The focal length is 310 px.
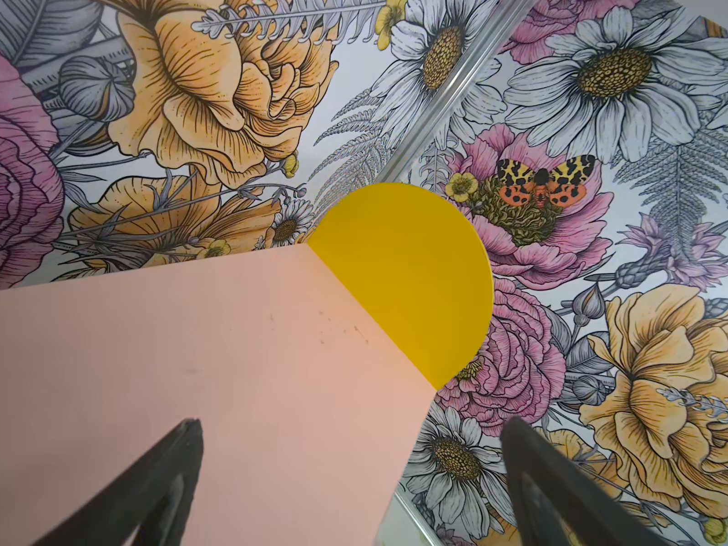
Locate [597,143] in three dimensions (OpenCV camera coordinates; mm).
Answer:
(400, -209, 537)

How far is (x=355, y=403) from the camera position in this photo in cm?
22.6

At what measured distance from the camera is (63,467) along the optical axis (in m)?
0.111

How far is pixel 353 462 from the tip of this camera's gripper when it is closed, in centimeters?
11.2

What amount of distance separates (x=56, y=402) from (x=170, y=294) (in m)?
0.076

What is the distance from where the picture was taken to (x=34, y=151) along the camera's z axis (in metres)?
0.239

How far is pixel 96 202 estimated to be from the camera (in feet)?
0.988

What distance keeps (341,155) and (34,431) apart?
1.661 feet

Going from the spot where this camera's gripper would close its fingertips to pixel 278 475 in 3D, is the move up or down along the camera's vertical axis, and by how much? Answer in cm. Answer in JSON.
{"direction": "down", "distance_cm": 4.9}

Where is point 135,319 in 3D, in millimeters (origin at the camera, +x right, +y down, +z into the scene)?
(-125, 24, 165)

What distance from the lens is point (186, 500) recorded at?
0.085 meters

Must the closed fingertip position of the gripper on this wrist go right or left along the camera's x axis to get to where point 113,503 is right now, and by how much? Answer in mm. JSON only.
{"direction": "left", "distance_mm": 46}

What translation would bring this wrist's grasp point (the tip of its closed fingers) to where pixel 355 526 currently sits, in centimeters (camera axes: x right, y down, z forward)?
(-0.1, 7.7, 7.0)

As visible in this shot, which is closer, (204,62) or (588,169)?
(204,62)

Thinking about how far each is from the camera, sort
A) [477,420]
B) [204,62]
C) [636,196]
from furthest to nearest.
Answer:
[477,420]
[636,196]
[204,62]

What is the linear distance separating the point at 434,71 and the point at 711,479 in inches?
31.00

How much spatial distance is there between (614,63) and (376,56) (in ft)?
1.327

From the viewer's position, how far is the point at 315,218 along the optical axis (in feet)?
2.086

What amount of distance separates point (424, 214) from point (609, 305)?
47.7 cm

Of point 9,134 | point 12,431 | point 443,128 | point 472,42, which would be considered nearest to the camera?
point 12,431

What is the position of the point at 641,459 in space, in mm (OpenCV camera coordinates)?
(485, 305, 567)

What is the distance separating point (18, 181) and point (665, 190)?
0.818 metres

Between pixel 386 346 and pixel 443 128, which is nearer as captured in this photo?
pixel 386 346

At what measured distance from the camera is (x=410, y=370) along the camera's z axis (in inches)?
11.75

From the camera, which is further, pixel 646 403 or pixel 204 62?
pixel 646 403

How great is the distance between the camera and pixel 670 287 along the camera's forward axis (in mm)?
520

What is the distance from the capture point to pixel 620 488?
1.925ft
